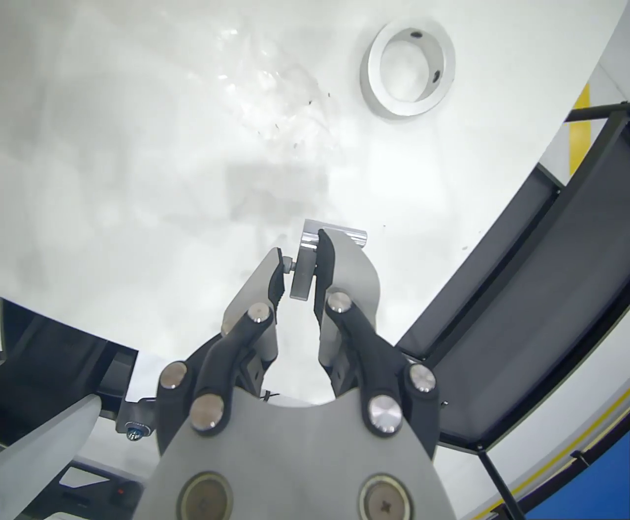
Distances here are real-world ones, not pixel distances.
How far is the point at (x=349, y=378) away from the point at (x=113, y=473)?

Estimated: 1.927m.

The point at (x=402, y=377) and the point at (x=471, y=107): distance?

Estimated: 0.167m.

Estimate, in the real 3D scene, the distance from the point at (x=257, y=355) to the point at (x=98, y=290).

Close to 0.177m.

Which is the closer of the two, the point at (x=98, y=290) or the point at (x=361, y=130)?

The nearer one is the point at (x=361, y=130).

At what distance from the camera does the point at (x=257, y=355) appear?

It's 0.083m away.

